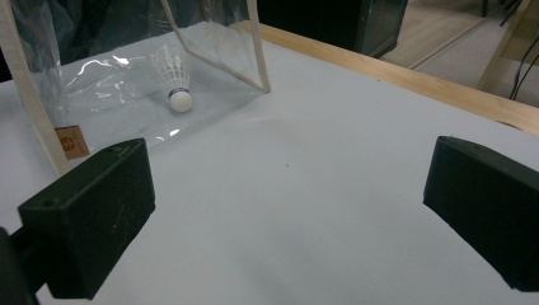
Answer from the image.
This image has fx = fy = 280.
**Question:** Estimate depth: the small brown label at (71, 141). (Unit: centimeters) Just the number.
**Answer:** 23.8

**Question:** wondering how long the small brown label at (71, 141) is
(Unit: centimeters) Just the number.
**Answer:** 2.8

